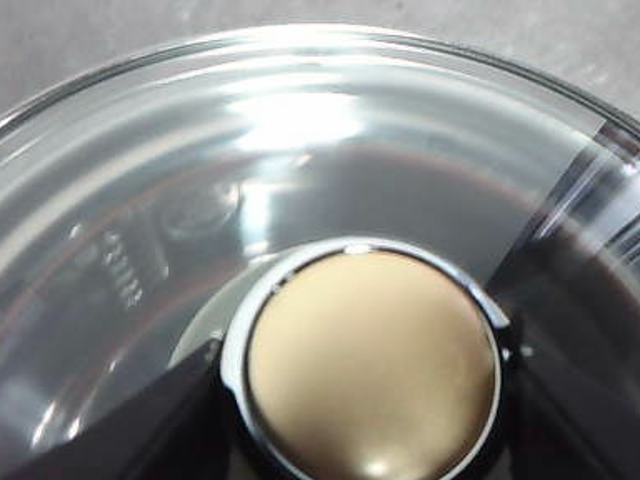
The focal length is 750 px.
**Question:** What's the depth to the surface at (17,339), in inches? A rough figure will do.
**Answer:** 8 in

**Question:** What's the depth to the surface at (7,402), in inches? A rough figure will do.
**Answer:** 8 in

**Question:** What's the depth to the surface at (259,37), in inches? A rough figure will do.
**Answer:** 8 in

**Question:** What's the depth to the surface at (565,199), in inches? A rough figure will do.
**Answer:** 8 in

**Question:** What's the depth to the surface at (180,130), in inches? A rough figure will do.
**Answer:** 8 in

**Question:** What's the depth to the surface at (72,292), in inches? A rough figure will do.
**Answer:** 8 in

